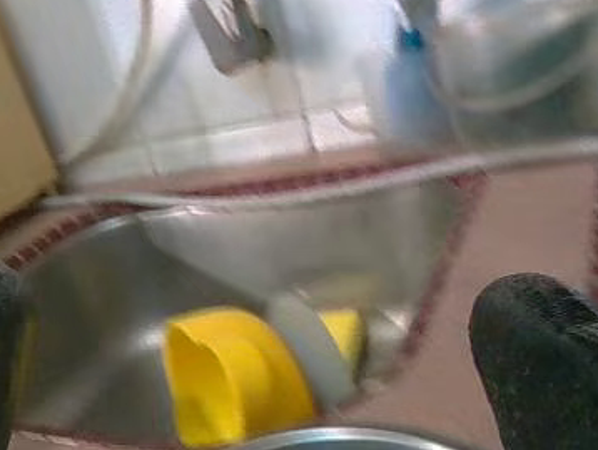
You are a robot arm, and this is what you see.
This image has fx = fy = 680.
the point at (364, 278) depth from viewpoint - 0.55 m
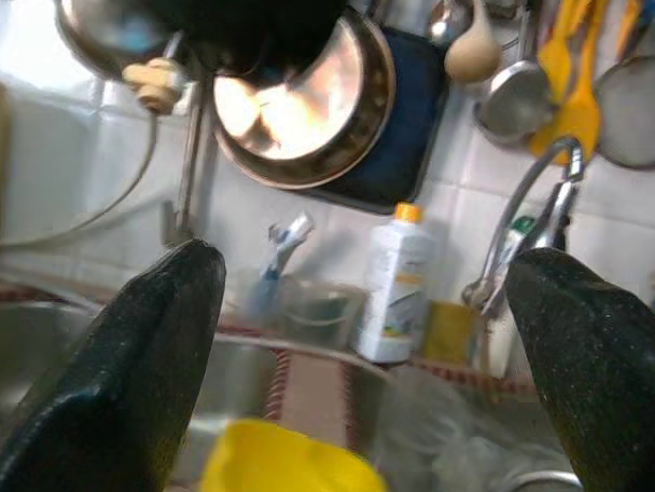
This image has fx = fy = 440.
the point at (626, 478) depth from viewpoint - 0.06 m
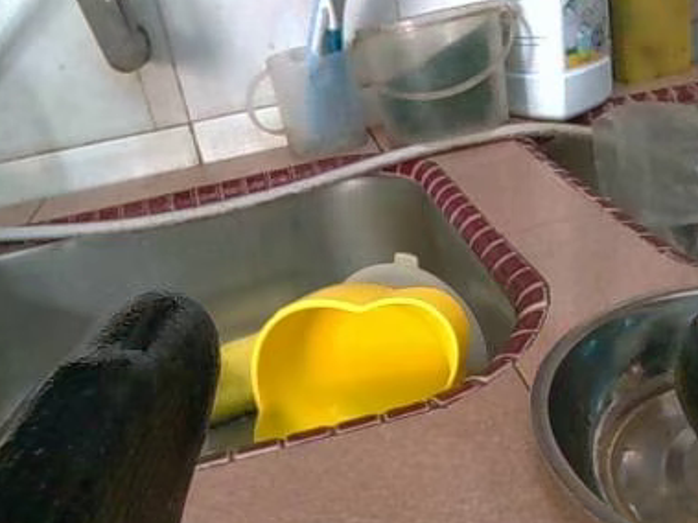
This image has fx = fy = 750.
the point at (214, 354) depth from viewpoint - 0.10 m
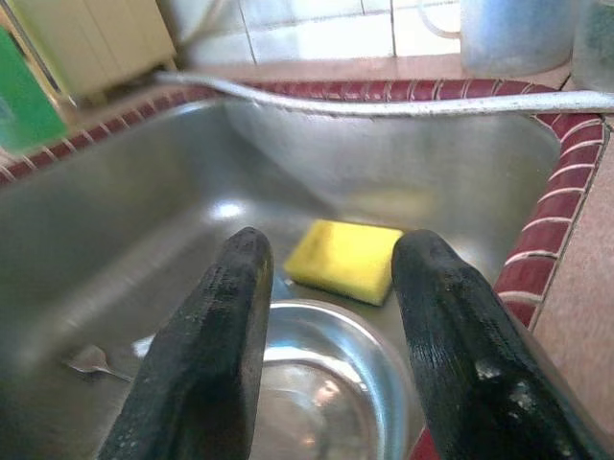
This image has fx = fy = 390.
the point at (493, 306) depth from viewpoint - 0.06 m
